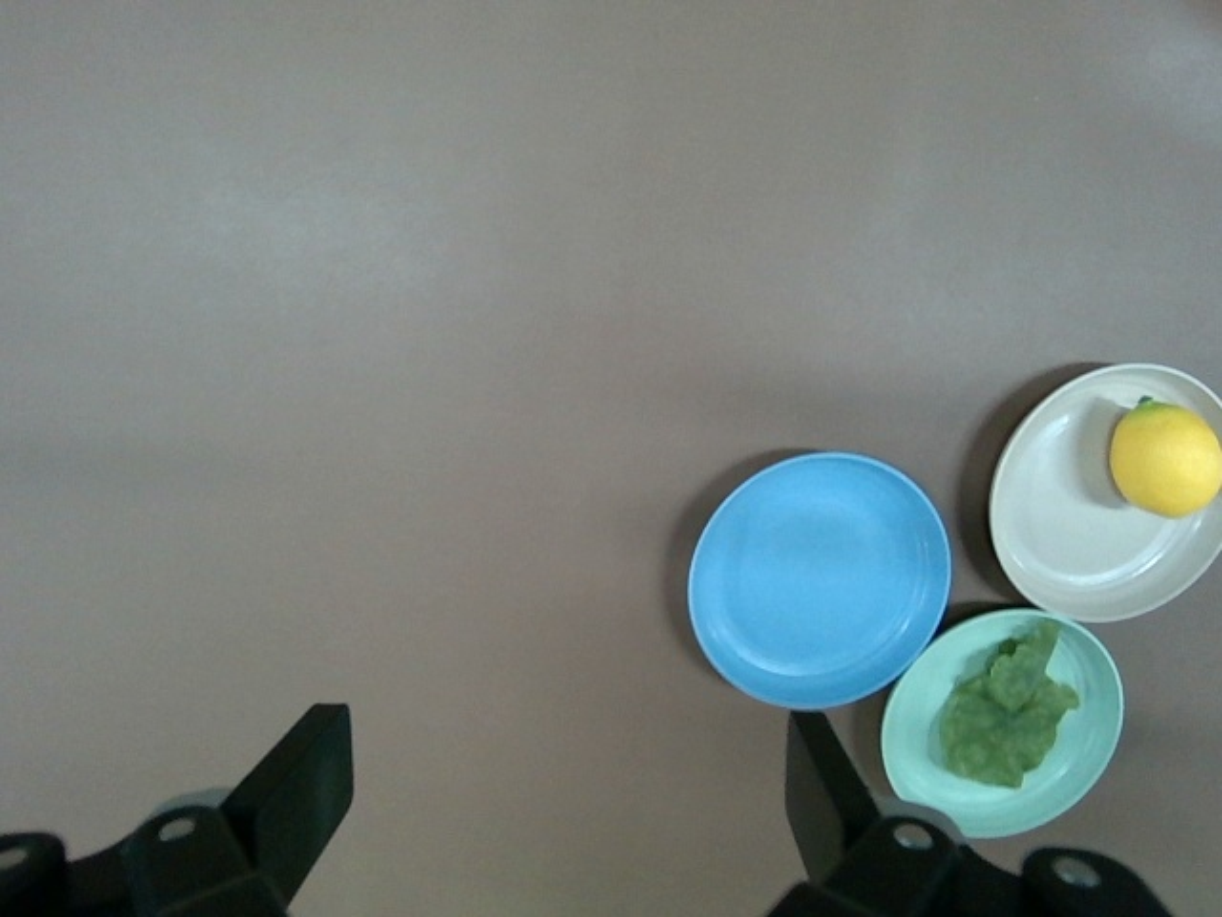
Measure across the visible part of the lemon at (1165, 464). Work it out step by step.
Real span ≈ 7.4 cm
Edges: (1154, 512), (1180, 408)
Apparent span = √((1180 − 1154)² + (512 − 408)²) = 107 px
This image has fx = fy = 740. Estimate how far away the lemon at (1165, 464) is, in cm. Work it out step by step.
Distance = focal length × real span ÷ apparent span = 740 × 7.4 ÷ 107 = 51.2 cm
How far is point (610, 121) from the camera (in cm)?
49.3
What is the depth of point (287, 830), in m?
0.12
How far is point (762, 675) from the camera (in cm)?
56.7
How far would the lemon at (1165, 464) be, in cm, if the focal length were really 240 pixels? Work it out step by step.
Distance = focal length × real span ÷ apparent span = 240 × 7.4 ÷ 107 = 16.6 cm
